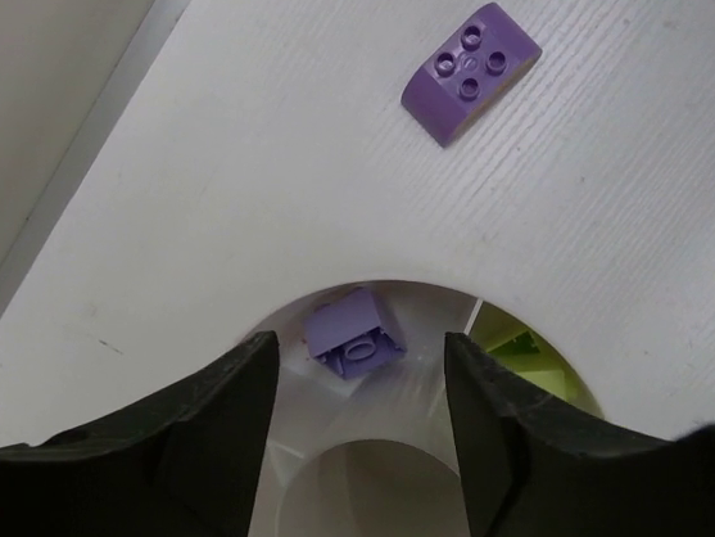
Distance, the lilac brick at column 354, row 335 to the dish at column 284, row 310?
7.3 cm

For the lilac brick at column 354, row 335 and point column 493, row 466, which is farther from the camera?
The lilac brick at column 354, row 335

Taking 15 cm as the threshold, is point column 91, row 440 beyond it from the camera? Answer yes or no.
No

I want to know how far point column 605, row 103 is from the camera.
23.2 cm

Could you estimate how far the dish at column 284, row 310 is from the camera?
26.3 cm

